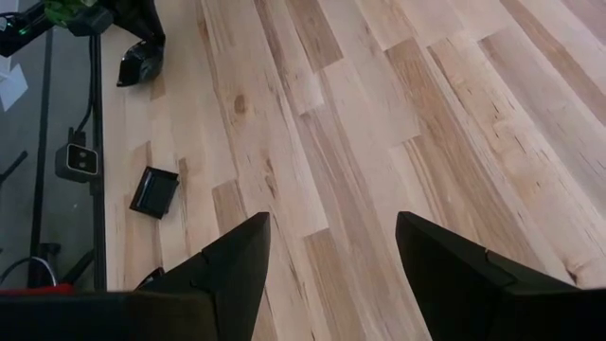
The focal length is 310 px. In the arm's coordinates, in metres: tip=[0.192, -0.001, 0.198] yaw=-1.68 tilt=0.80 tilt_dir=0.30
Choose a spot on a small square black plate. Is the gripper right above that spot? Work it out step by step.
Small square black plate: at (158, 184)
Where the gripper would land: (404, 261)
Error right in the picture ≈ -0.303 m
Error up in the picture ≈ 0.105 m
Picture right, in the arm's axes = (cos(yaw), sin(yaw)) = (cos(-1.68), sin(-1.68)) = (-0.109, -0.994)
Picture up, in the arm's axes = (-sin(yaw), cos(yaw)) = (0.994, -0.109)
Move = error right * picture right + error up * picture up = -0.303 * (-0.109, -0.994) + 0.105 * (0.994, -0.109) = (0.137, 0.290) m
Target = tip + move = (0.192, -0.001) + (0.137, 0.290) = (0.329, 0.289) m
Distance to move = sqrt(0.137^2 + 0.290^2) = 0.321 m
Lined up (within 0.02 m)? 0.321 >= 0.02, so no
